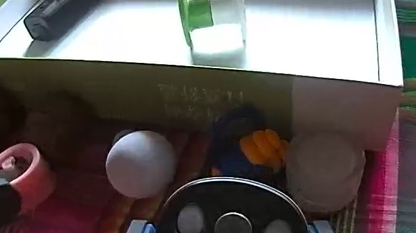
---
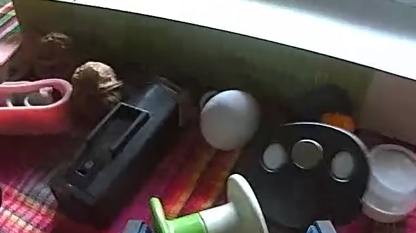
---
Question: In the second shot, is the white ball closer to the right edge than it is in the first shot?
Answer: yes

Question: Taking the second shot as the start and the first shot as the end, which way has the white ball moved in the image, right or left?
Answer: left

